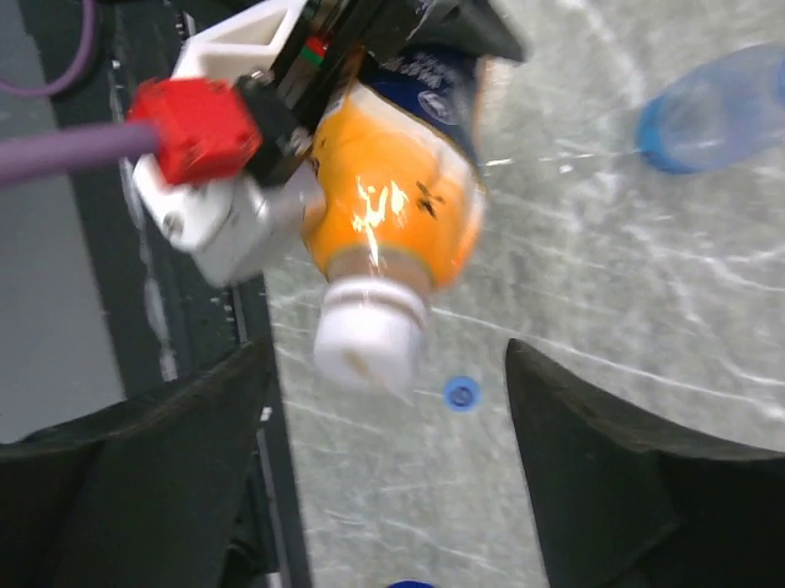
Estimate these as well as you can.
Width-wise, the white cap @ 369,342 comes in at three centimetres.
In reality, the small round blue plastic cap @ 461,391 is three centimetres wide.
The estimated distance from the white cap @ 369,342 to the bottle @ 720,115 is twenty-five centimetres.
